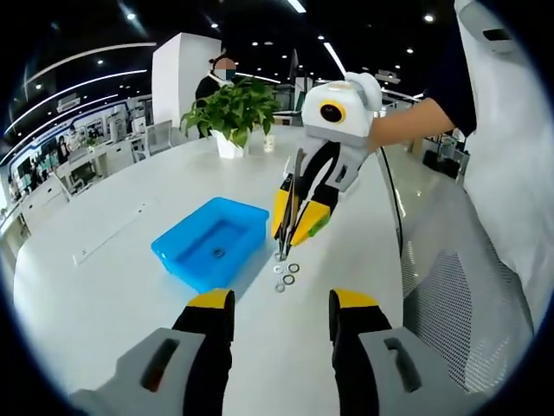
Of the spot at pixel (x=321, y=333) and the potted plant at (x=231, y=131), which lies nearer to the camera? spot at pixel (x=321, y=333)
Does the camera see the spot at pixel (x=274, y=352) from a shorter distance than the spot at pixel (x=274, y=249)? yes
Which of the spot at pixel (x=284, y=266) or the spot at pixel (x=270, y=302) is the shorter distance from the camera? spot at pixel (x=270, y=302)
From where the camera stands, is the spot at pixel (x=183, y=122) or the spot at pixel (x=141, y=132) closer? spot at pixel (x=183, y=122)
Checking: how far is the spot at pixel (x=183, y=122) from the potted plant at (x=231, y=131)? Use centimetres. 20.1
